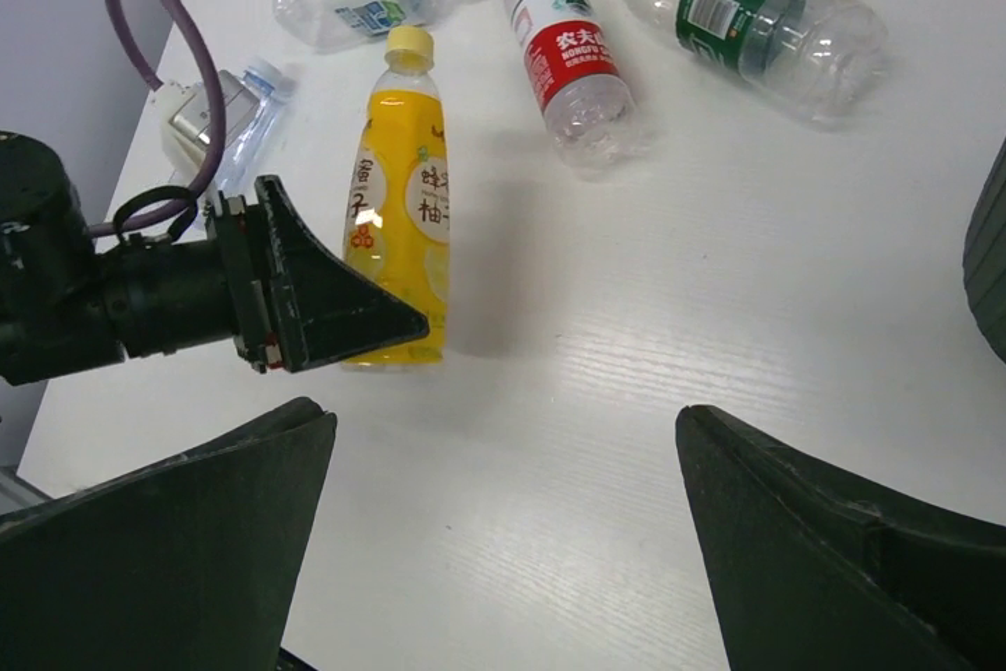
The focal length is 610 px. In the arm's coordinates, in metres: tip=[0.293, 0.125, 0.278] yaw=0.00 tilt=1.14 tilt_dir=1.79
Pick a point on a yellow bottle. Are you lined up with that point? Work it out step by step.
Yellow bottle: pixel (400, 213)
Spot straight below the gripper: (686, 445)
Gap right in the picture ~ -0.132 m
Gap up in the picture ~ 0.129 m
Picture right, in the arm's axes = (cos(yaw), sin(yaw)) = (cos(0.00), sin(0.00)) = (1.000, 0.000)
Picture up, in the arm's axes = (-sin(yaw), cos(yaw)) = (0.000, 1.000)
Move = gap right * picture right + gap up * picture up = -0.132 * (1.000, 0.000) + 0.129 * (0.000, 1.000) = (-0.132, 0.129) m
New position = tip + move = (0.293, 0.125) + (-0.132, 0.129) = (0.161, 0.254) m
Length of the move = sqrt((-0.132)**2 + 0.129**2) = 0.185 m
Lined up (within 0.02 m)? 0.185 >= 0.02, so no
